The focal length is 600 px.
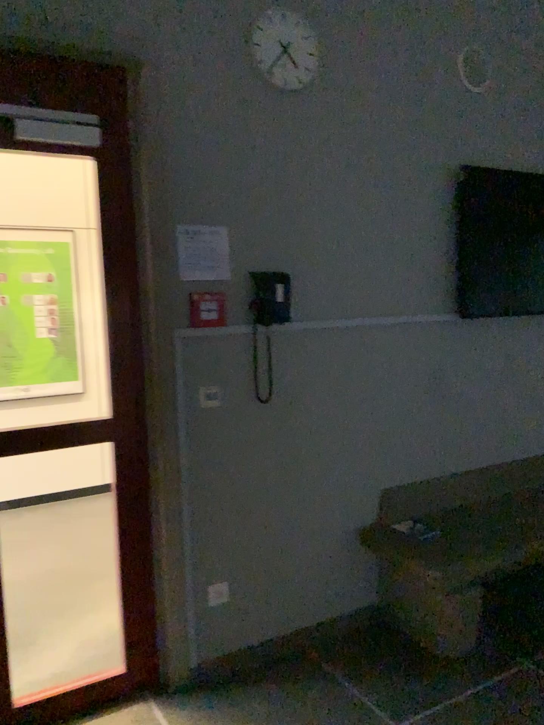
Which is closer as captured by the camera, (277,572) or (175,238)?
(175,238)

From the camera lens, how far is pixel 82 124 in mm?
2105

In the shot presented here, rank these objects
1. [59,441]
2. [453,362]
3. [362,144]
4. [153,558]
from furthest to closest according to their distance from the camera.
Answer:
[453,362] → [362,144] → [153,558] → [59,441]

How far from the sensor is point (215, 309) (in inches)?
94.1

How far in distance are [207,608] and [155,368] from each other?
39.7 inches

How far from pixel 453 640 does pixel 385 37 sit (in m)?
2.63

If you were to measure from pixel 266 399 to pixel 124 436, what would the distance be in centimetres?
60

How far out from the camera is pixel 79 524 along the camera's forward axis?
411 cm

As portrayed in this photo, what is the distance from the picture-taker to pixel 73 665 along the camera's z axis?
8.38ft

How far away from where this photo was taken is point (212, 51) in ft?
7.58

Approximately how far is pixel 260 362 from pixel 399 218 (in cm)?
99

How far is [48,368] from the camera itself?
463 centimetres

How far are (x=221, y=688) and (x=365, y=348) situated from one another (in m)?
1.53

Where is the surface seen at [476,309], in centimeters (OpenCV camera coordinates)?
(103, -23, 301)

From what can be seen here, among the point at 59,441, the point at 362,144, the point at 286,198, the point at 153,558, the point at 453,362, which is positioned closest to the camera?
the point at 59,441

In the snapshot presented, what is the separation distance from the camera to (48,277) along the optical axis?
4.57m

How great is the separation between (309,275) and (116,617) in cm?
186

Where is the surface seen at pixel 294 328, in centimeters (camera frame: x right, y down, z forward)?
(10, -11, 258)

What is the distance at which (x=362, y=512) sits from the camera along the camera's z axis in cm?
282

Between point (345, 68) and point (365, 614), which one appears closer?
point (345, 68)

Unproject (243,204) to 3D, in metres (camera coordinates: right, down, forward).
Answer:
(-0.11, -0.61, 2.43)

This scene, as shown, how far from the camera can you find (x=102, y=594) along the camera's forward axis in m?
3.20

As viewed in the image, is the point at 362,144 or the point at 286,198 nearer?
the point at 286,198
